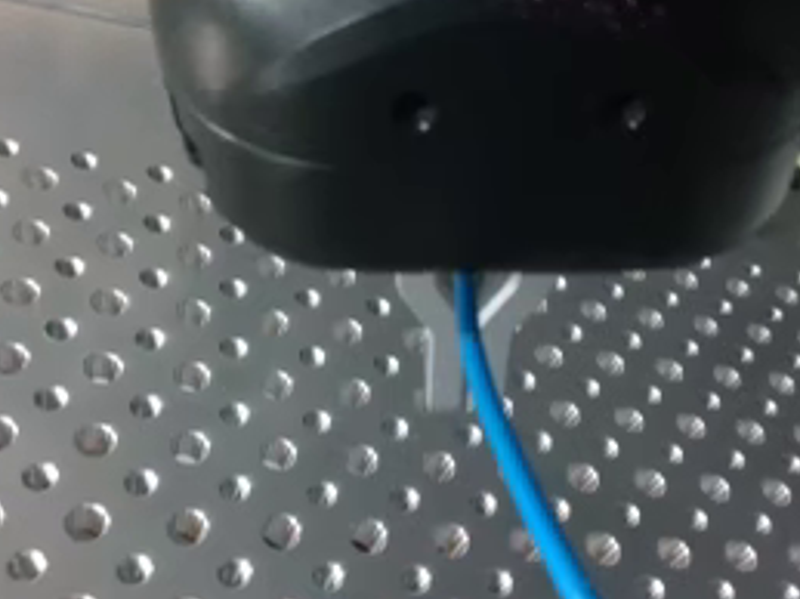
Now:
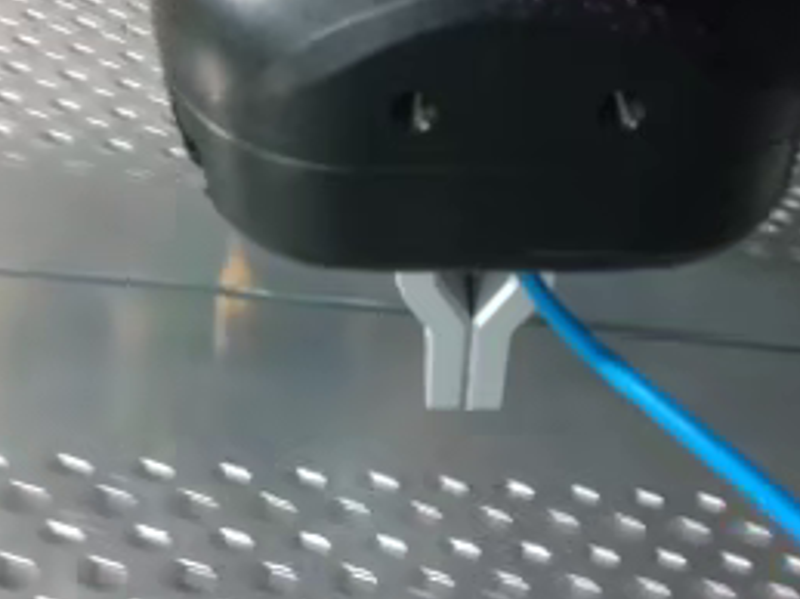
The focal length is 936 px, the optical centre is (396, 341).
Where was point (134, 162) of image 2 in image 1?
out of view
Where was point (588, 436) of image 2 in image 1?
[52, 106]
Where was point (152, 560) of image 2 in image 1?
out of view
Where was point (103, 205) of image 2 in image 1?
out of view
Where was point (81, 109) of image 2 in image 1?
out of view
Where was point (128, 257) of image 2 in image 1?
out of view
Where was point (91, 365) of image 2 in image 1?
out of view
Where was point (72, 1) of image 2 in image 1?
out of view
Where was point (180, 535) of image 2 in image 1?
out of view
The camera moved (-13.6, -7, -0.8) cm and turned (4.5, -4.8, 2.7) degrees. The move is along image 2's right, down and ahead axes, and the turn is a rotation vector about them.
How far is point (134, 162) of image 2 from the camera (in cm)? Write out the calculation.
Same point in image 1: out of view, so can't triangulate
Depth by eye ≈ 33.0 cm
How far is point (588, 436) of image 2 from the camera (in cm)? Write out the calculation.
Same point in image 1: (52, 106)
Lens distortion: small
Without the rotation = (52, 106) rotated by (-4.5, 4.8, -2.7) degrees = (135, 202)
Parallax in x = 135 - 588 = -453 px
Pixels from centre = 135 - 396 = -261 px
Depth = (focal length · move right - pixels from centre · move ahead) / parallax = (936 · (-13.6) - (-261) · (-0.8)) / (-453) = (-12729.6 - 208.8) / (-453) = -12938.4 / (-453) = 28.6 cm
